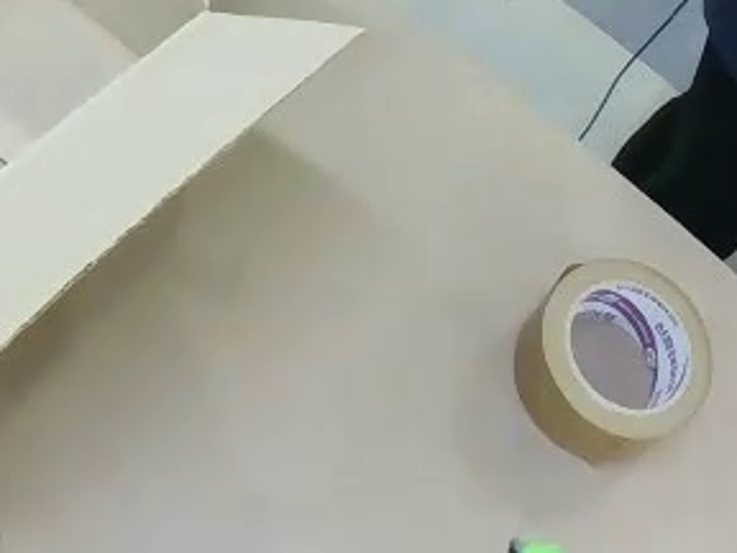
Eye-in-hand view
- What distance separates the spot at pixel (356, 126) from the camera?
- About 60.7 centimetres
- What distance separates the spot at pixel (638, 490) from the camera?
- About 53.1 centimetres
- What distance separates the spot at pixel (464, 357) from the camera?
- About 54.8 centimetres
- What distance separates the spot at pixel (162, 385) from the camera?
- About 50.7 centimetres
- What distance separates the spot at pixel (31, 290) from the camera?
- About 34.3 centimetres
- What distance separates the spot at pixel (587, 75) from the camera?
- About 184.8 centimetres
